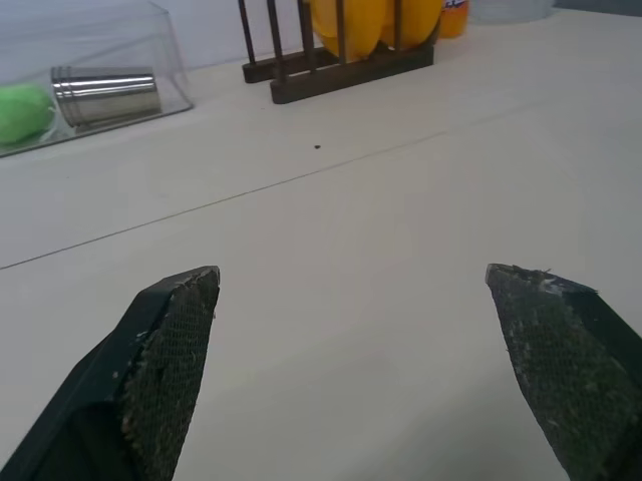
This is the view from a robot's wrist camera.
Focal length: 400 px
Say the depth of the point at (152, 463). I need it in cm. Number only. 6.5
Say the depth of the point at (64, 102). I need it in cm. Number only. 38.8
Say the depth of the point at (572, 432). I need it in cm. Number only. 7.0
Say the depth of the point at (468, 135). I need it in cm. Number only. 31.2
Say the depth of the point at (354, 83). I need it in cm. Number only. 43.8
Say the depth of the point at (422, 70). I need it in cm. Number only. 45.9
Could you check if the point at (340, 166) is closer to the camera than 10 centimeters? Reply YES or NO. NO
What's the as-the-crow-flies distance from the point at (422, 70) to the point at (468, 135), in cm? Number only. 18.8
